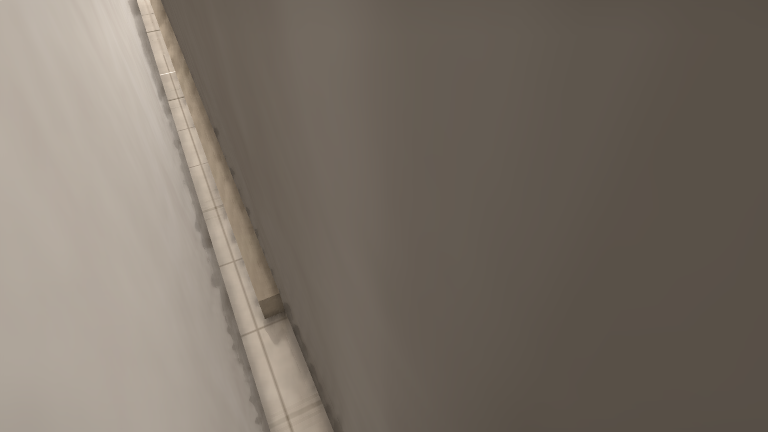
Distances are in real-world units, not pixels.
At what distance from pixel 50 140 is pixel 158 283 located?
260 mm

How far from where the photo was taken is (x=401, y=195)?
0.636 ft

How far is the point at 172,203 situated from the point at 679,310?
1.12 metres

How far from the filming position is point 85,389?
10.65 inches

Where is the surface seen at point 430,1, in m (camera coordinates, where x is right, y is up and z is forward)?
(0.013, 0.059, 0.124)

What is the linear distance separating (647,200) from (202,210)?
2.24 metres

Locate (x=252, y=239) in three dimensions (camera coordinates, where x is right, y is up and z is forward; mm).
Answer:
(-536, -96, 1843)

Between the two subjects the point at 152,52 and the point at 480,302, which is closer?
the point at 480,302

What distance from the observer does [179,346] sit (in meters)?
0.57

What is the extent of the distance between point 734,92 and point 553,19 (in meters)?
0.04

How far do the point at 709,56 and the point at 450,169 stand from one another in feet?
0.28

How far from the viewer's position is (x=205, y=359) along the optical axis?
0.73 meters

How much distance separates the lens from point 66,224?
338 mm

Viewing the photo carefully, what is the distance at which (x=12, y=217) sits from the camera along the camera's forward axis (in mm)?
258

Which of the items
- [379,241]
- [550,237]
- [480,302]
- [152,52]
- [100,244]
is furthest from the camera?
[152,52]

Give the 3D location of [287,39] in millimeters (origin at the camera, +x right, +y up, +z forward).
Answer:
(-61, 111, 284)

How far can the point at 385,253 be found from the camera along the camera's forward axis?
0.24m

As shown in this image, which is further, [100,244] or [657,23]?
[100,244]

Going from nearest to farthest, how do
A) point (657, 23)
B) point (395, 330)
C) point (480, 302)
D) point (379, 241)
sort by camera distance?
point (657, 23)
point (480, 302)
point (379, 241)
point (395, 330)

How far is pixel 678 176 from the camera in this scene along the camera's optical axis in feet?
0.25

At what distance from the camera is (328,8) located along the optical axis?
0.20 m

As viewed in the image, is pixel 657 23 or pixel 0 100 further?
pixel 0 100

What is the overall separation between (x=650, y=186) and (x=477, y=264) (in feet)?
0.25
